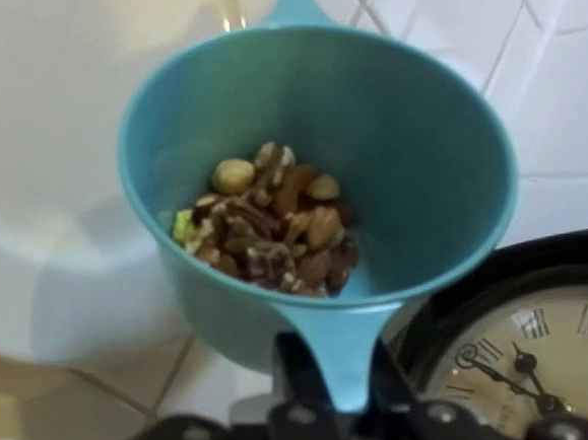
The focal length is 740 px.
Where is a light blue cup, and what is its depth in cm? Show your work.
Location: (306, 83)
Edges: (191, 324), (412, 49)
Size in the image = sqrt((412 - 191)^2 + (324 - 49)^2) = 353 px
True size: about 9.3 cm
Depth = focal length * true size / size in the image = 740 * 9.3 / 353 = 19.5 cm
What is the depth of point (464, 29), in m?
0.438
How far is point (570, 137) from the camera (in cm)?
42.6
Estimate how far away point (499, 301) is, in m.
0.344
